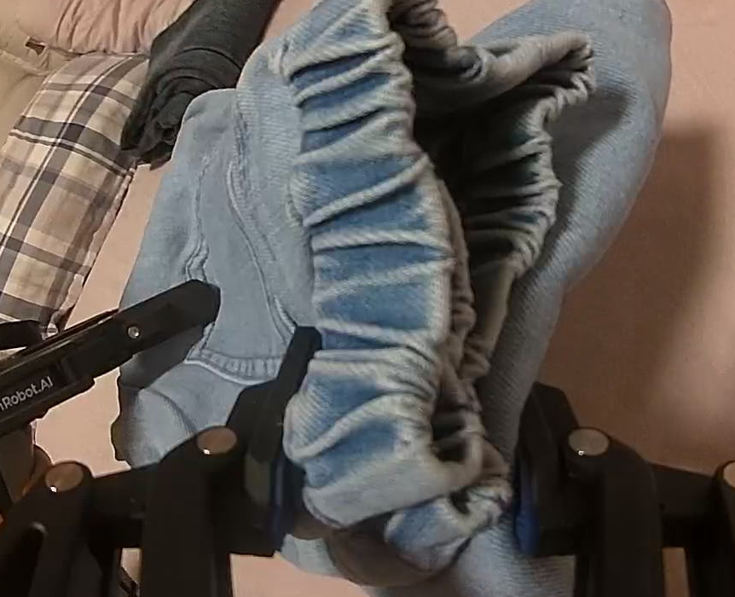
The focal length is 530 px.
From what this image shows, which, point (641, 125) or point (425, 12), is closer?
point (425, 12)

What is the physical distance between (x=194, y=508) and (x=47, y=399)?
0.132m

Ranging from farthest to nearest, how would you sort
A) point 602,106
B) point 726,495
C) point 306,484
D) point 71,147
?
point 71,147 > point 602,106 > point 306,484 > point 726,495

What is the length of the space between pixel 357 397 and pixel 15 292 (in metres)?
0.726

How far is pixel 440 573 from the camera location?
91 mm

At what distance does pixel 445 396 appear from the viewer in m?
0.083

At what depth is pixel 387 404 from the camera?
79 millimetres

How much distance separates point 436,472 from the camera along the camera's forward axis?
0.077 metres

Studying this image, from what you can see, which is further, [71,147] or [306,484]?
[71,147]

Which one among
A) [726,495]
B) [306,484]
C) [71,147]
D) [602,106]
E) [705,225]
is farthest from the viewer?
[71,147]

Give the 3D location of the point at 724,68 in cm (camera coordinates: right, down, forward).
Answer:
(15.9, -9.7, 17.6)

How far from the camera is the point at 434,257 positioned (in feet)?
0.259

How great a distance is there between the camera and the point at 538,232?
0.098 meters

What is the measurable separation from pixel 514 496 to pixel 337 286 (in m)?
0.048

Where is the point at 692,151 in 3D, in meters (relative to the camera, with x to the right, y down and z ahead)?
(0.133, -0.056, 0.178)

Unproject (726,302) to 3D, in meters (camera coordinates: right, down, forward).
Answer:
(0.125, 0.006, 0.152)

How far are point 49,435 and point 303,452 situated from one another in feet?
2.018

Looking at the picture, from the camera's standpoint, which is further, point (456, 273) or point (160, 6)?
point (160, 6)

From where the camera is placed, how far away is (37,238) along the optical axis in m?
0.627

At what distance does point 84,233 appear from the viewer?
0.659 m

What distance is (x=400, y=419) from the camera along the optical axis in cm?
7.7

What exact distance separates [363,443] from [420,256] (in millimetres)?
31
